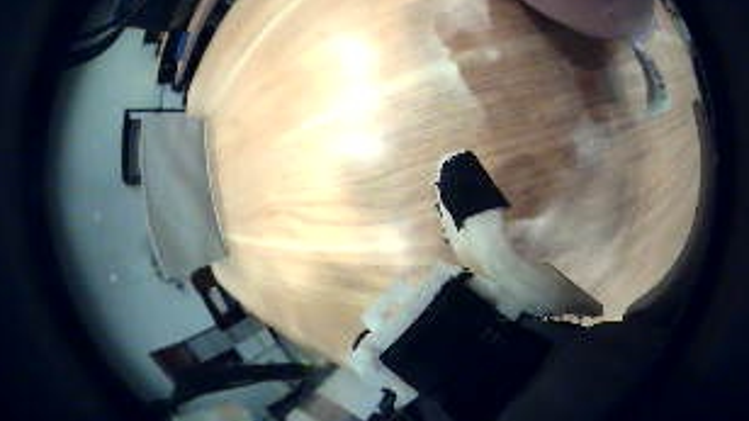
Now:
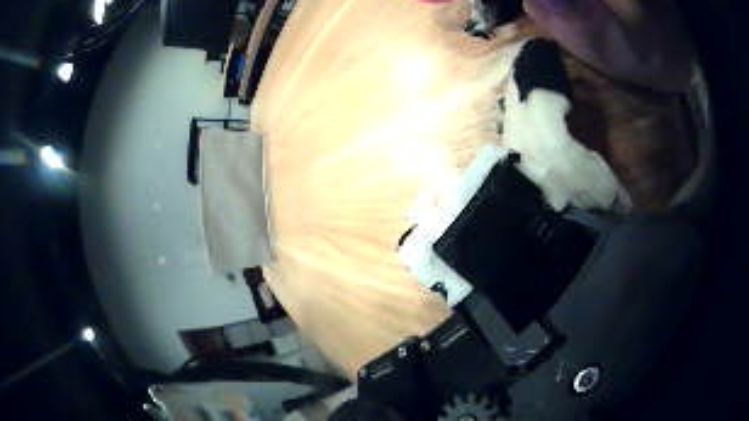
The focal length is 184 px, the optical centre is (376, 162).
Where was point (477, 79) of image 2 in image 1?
[436, 66]
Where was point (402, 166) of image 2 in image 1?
[369, 138]
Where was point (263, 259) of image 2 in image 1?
[216, 256]
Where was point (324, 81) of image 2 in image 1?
[283, 60]
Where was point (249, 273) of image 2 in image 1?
[198, 279]
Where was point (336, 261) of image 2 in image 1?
[303, 239]
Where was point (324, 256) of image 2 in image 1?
[288, 238]
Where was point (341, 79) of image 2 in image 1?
[304, 58]
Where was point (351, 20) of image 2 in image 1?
[317, 3]
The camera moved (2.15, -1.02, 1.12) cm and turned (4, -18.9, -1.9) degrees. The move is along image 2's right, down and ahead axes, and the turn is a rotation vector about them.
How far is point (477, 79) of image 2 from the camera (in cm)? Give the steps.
Match in image 1: (436, 66)
Lens distortion: too large to triangulate
Depth ≈ 7.7 cm
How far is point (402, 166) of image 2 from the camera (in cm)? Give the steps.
Match in image 1: (369, 138)
Lens distortion: small
With the camera's turn undone = (369, 138) rotated by (-4, 18.9, 1.9) degrees = (432, 151)
Disparity in x = 432 − 402 = 30 px
Pixels from centre = 432 − 376 = 56 px
Depth = (focal length × move right − pixels from centre × move ahead) ÷ disparity = (184 × 2.15 − 56 × 1.12) ÷ 30 = (395.6 − 62.72) ÷ 30 = 332.88 ÷ 30 = 11.1 cm
